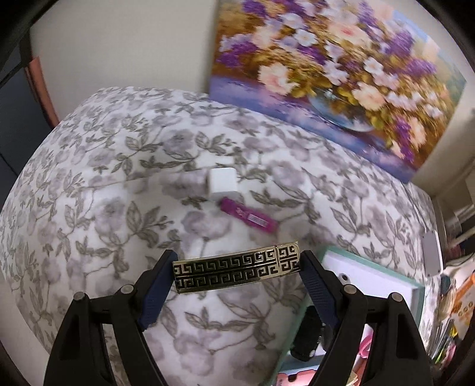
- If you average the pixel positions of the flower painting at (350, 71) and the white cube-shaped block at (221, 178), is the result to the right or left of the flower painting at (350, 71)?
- Left
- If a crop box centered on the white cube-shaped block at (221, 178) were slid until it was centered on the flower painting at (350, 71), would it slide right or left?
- Right
